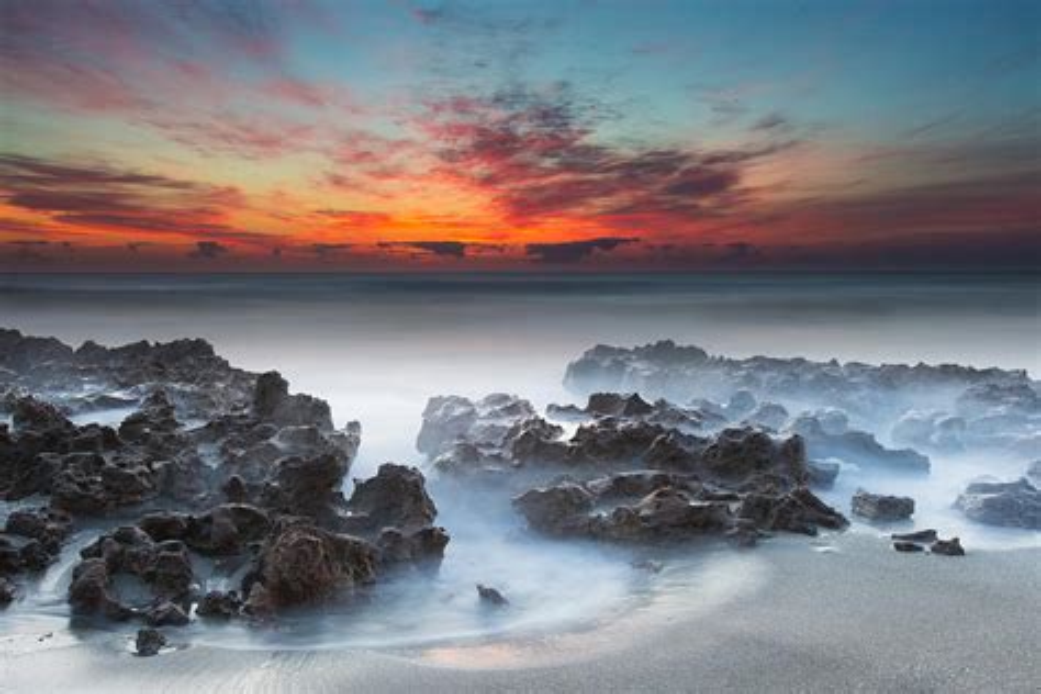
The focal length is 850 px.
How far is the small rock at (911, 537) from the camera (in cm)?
530.1
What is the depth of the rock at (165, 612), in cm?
407.8
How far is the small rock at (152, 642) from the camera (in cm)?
382.2
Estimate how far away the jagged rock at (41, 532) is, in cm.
493.4
